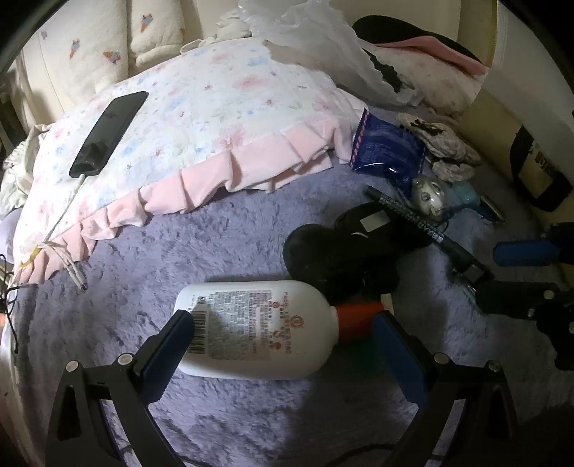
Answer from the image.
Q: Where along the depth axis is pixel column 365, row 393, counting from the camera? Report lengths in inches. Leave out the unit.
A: 4.3
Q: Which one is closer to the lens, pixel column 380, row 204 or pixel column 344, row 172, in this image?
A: pixel column 380, row 204
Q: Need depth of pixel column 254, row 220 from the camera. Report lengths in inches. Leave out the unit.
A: 7.1
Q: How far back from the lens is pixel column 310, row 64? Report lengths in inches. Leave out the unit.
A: 8.5
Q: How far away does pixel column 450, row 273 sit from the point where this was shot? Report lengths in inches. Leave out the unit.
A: 5.7
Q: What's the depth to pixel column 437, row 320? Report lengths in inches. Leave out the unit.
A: 5.1
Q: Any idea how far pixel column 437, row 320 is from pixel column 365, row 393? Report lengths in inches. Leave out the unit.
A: 2.9
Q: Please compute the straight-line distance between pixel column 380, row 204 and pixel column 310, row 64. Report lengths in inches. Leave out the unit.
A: 8.6
